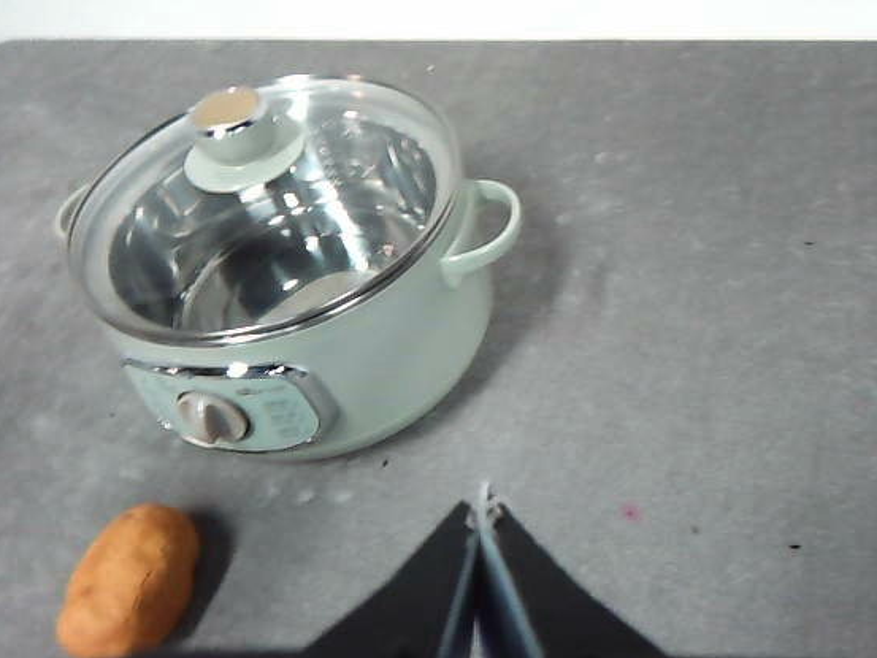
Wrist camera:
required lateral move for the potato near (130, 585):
left
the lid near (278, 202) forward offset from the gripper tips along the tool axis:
399 millimeters
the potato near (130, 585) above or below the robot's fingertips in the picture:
below
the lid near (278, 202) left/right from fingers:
left 145 millimeters
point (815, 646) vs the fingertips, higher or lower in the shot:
lower
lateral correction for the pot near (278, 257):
left
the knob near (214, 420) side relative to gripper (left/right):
left
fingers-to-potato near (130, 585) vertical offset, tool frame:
down 169 millimeters
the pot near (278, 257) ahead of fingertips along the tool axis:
414 millimeters
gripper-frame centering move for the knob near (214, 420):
left 148 millimeters, down 91 millimeters
